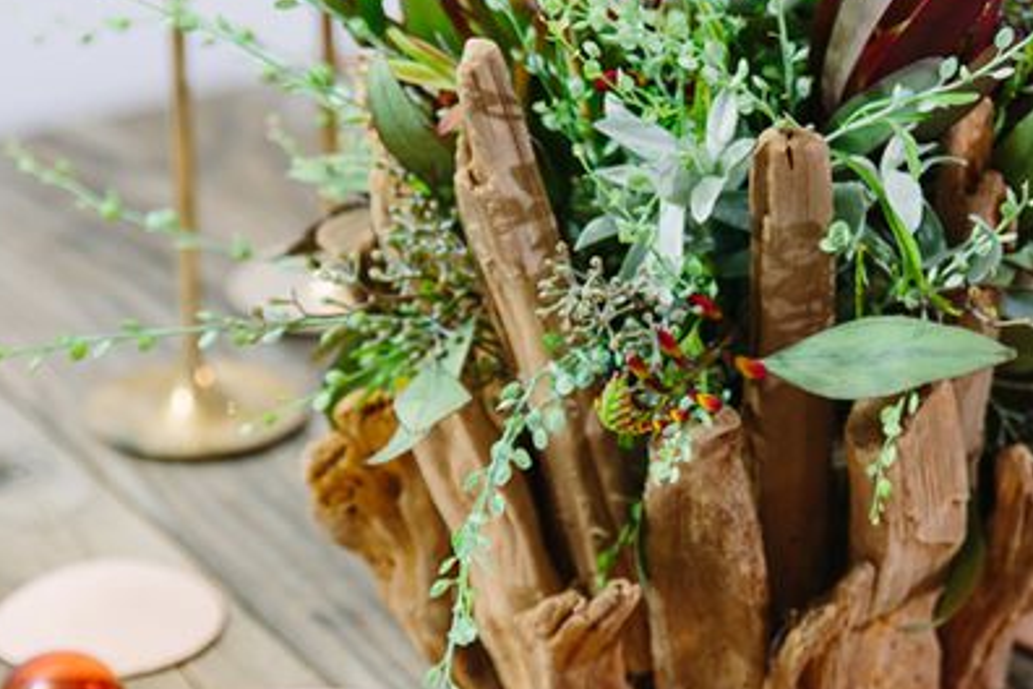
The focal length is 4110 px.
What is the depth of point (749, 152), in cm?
121.8
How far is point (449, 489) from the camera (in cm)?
128.2
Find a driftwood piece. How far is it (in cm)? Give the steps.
Pixel: (517, 280)
Edges: (470, 40), (590, 583)
Span in pixels = √((590 − 470)² + (583 − 40)²) = 556 px
Physical span ≈ 16.8 cm
Depth = focal length × physical span / span in pixels = 4110 × 16.8 / 556 = 124.2 cm
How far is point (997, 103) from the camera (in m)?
1.265
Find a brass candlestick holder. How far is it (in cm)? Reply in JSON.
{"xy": [191, 379], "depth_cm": 161.4}
